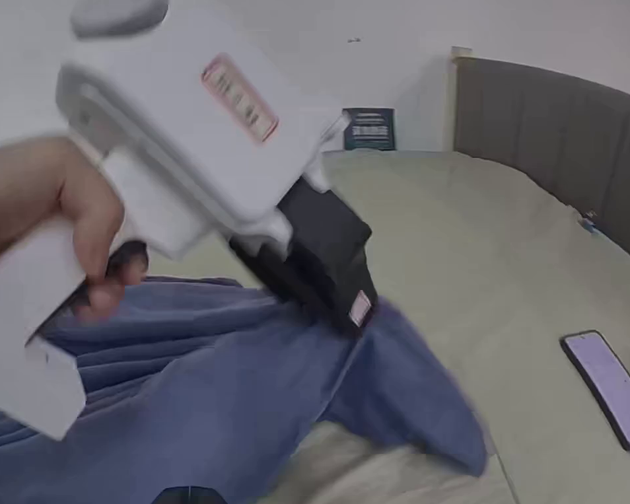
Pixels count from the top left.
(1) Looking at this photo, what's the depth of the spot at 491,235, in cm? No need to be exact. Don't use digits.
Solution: Sixty-two centimetres
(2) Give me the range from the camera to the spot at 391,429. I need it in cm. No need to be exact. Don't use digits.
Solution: Twenty-seven centimetres
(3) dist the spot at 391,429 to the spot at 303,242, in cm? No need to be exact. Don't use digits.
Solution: Seventeen centimetres
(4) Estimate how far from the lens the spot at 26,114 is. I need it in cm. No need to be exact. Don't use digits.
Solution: Eighty-eight centimetres
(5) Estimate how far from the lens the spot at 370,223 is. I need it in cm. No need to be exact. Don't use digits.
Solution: Sixty-four centimetres
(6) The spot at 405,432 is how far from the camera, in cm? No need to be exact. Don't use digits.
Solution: Twenty-seven centimetres
